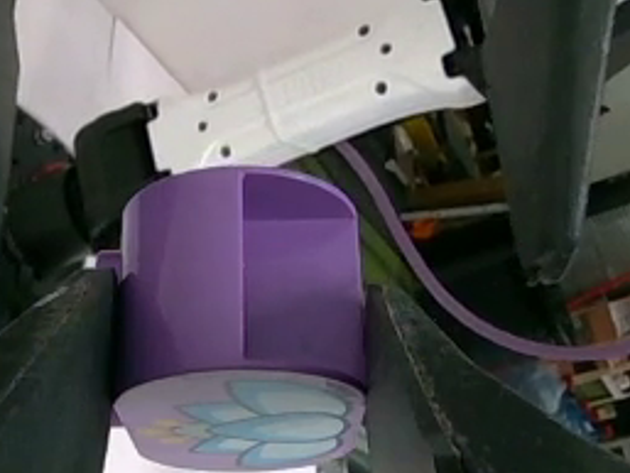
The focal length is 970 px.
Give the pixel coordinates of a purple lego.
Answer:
(241, 307)

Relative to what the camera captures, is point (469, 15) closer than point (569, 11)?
No

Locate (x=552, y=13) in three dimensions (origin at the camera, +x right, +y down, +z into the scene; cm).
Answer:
(3.8, -3.6, 15.3)

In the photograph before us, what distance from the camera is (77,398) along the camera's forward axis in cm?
12.0

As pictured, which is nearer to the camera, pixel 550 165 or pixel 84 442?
pixel 84 442

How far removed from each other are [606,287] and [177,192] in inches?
203.15

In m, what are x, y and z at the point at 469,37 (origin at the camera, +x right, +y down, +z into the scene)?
(0.082, -0.106, 0.512)

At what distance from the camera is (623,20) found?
453mm

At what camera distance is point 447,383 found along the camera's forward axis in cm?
10.0

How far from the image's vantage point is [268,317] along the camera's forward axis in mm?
137

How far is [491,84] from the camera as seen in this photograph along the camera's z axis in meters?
0.183

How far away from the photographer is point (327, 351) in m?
0.138

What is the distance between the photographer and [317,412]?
14.9 centimetres

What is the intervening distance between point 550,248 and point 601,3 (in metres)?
0.040

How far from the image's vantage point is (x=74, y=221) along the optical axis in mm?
626

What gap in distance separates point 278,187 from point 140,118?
45.4 cm

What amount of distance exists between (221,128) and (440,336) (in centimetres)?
45.6
